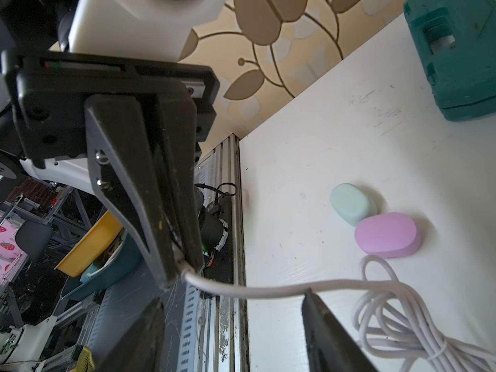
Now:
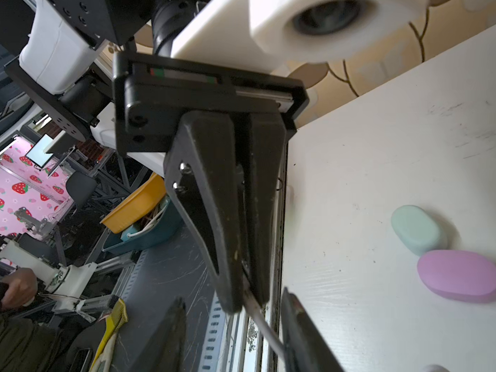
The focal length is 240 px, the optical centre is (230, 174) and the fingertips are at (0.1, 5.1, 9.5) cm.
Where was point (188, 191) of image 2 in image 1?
[115, 187]
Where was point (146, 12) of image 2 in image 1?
[53, 29]
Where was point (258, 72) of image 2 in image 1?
[164, 61]
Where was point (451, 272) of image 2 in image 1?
[381, 233]
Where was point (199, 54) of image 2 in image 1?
[96, 46]
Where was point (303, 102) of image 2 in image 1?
[215, 85]
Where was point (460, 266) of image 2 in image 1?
[387, 226]
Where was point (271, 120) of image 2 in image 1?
[179, 98]
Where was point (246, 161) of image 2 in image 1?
[160, 138]
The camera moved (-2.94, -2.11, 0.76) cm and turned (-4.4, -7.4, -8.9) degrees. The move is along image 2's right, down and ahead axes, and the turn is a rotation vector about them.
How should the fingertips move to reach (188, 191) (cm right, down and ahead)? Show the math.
Same point in image 1: (115, 187)
Lens distortion: small
Corrected for the turn = (115, 187) rotated by (4.4, 7.4, 8.9) degrees = (152, 154)
Disparity in y = 154 - 191 = -37 px
Pixels from centre = 154 - 174 = -20 px
Depth = (focal length × move down - pixels from centre × move ahead) / disparity = (240 × (-2.11) - (-20) × 0.76) / (-37) = (-506.4 - (-15.2)) / (-37) = -491.2 / (-37) = 13.3 cm
Right of the camera = (x - centre x) × depth / focal length = (188 - 230) × 13.3 / 240 = -2.3 cm
Down from the camera = (y - centre y) × depth / focal length = (191 - 174) × 13.3 / 240 = 0.9 cm
From the fingertips = (right, down, depth) - fingertips = (-2.3, 0.9, 13.3) - (0.1, 5.1, 9.5) = (-2.4, -4.2, 3.8) cm
Is that point where the fingertips would close? no
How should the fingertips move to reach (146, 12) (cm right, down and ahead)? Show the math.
Same point in image 1: (53, 29)
Lens distortion: small
Corrected for the turn = (53, 29) rotated by (4.4, 7.4, 8.9) degrees = (114, -8)
Disparity in x = 114 - 146 = -32 px
Pixels from centre = 114 - 230 = -116 px
Depth = (focal length × move right - pixels from centre × move ahead) / disparity = (240 × (-2.94) - (-116) × 0.76) / (-32) = (-705.6 - (-88.16)) / (-32) = -617.44 / (-32) = 19.3 cm
Right of the camera ≈ -6.8 cm
Down from the camera ≈ -12.2 cm
From the fingertips = (right, down, depth) - fingertips = (-6.8, -12.2, 19.3) - (0.1, 5.1, 9.5) = (-6.9, -17.3, 9.8) cm
Is that point where the fingertips would close? no
